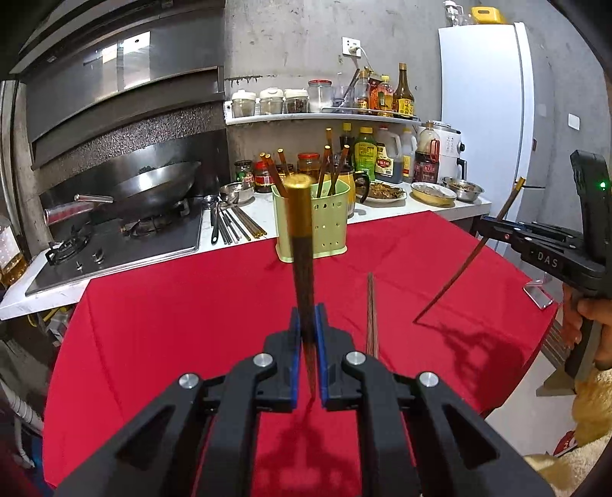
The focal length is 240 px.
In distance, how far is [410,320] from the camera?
1.044ft

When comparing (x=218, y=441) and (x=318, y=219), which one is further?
(x=318, y=219)

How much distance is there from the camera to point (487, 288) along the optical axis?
0.359 metres

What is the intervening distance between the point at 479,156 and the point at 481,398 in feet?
3.527

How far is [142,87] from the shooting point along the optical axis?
0.497m

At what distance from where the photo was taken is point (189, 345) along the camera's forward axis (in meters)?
0.286

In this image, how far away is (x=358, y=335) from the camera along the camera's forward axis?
30.3 cm

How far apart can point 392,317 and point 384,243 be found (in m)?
0.219

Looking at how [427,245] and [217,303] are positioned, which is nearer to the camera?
[217,303]

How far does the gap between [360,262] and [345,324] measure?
159mm

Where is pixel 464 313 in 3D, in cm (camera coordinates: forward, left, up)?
(31.5, -26.2, -9.3)

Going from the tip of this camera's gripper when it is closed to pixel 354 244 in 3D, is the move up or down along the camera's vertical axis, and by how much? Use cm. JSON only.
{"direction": "up", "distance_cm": 6.3}

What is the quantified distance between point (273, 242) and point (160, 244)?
0.295m

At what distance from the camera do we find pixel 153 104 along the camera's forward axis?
1.810 ft

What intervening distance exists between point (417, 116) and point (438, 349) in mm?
1127

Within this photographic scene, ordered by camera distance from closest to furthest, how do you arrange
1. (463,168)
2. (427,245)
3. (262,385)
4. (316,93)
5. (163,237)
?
(262,385)
(427,245)
(163,237)
(316,93)
(463,168)

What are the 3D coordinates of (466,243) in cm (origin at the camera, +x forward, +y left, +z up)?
(49.7, -40.9, 3.6)

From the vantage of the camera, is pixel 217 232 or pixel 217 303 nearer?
pixel 217 303

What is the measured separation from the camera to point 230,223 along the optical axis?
0.612m

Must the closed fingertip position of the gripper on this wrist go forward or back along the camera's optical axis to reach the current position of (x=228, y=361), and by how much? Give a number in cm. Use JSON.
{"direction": "forward", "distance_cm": 13.8}

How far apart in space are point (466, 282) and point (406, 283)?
13.2 centimetres

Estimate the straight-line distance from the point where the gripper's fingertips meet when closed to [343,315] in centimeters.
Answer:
21.8

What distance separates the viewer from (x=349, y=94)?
0.712 m

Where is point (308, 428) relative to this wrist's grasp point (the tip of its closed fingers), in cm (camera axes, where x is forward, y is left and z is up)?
(6.7, -0.3, -14.3)

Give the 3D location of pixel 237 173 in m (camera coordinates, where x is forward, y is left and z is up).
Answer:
(0.787, 0.244, 0.301)

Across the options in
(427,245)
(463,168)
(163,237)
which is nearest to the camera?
(427,245)

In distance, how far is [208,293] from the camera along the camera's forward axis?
37.9 cm
